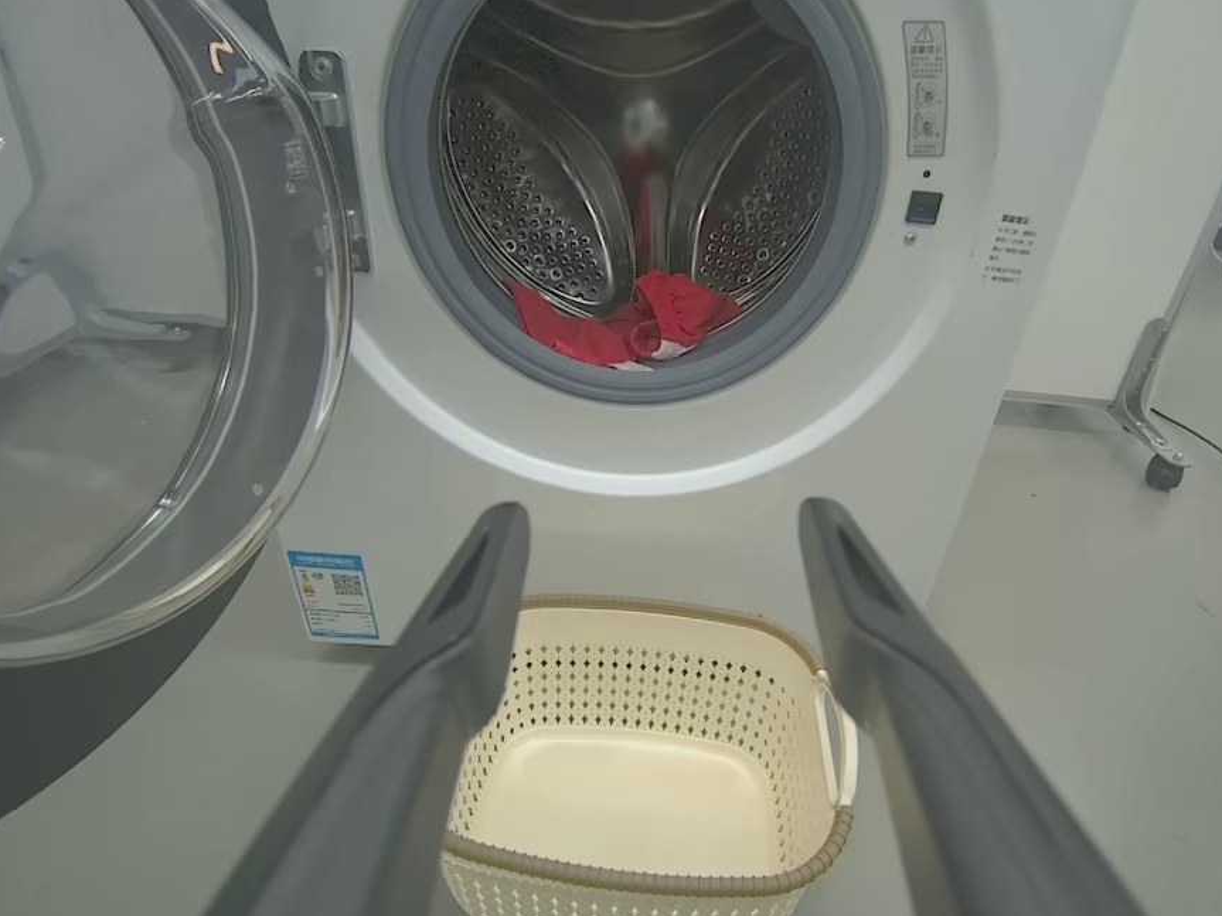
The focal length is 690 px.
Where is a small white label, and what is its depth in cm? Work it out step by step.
Location: (333, 592)
Opposite edges: (299, 602), (370, 588)
Size in the image = sqrt((370 - 299)^2 + (602 - 588)^2) = 72 px
Actual size: about 6.6 cm
Depth = focal length * actual size / size in the image = 690 * 6.6 / 72 = 63.2 cm
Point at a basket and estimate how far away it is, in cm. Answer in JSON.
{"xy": [654, 800], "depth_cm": 56.8}
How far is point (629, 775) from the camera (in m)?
0.58
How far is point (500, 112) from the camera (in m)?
0.53
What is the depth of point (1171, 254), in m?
1.08
